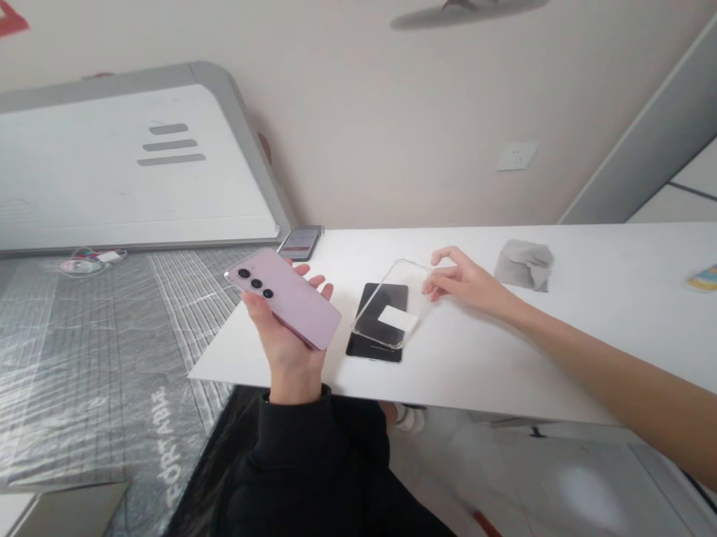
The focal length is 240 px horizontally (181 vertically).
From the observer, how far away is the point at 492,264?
0.440 meters

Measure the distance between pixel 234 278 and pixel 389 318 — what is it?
0.663 ft

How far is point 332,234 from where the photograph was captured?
0.590 meters

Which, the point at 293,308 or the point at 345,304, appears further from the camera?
the point at 345,304

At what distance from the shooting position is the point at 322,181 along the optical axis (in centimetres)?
91.9

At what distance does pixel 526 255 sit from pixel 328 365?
1.350 feet

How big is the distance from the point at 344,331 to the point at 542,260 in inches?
14.45

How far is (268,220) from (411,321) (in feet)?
2.251

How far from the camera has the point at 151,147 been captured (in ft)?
2.036

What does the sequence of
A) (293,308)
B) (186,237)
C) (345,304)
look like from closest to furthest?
(293,308)
(345,304)
(186,237)

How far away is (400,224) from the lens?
916 millimetres

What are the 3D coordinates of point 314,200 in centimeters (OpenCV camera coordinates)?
(-17.5, -35.5, 94.0)

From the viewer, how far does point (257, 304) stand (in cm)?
19.8

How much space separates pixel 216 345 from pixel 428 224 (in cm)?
79.9

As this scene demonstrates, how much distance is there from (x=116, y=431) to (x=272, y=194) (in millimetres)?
782

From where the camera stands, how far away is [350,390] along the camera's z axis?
0.909ft

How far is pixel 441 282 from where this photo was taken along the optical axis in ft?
1.028

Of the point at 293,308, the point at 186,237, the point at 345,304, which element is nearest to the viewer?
the point at 293,308

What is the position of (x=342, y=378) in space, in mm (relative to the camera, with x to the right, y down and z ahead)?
(-20, 182, 288)

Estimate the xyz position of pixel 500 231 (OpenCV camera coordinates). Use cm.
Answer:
(29.9, -10.2, 51.0)

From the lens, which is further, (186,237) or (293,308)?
(186,237)

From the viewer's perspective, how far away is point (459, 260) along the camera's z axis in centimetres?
31.1
